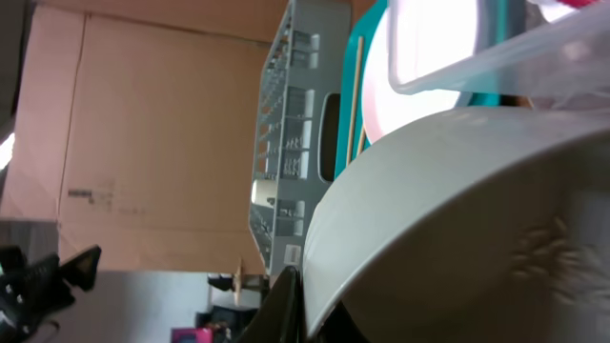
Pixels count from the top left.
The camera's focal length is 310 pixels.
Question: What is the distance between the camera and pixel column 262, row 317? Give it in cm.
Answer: 6.3

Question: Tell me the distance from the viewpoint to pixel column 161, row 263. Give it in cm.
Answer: 100.6

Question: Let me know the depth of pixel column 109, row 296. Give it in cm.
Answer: 320.6

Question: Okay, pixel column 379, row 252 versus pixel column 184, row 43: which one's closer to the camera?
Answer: pixel column 379, row 252

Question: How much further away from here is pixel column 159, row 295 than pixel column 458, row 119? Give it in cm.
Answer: 323.3

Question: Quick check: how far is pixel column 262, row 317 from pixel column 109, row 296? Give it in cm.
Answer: 395.0

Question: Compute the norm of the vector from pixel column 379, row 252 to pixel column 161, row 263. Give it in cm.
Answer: 109.7

